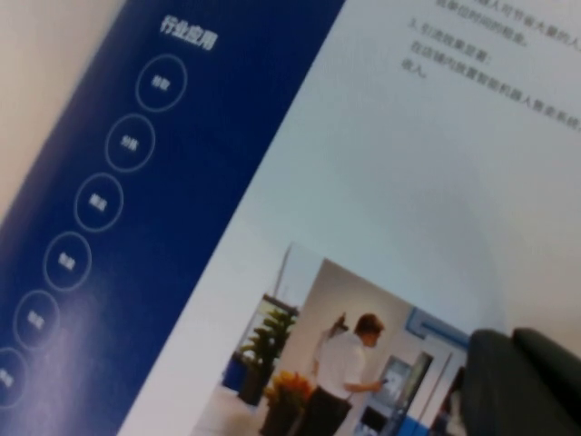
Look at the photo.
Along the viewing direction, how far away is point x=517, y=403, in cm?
Point x=517, y=403 sits about 8.7 cm away.
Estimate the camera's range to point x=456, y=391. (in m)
0.113 m.
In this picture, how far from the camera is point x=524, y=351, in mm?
Close to 107 mm.
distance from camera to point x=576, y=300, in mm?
Roughly 110 mm.
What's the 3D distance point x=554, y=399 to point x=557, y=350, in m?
I'd say 0.019 m.
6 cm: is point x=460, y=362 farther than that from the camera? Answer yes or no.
yes
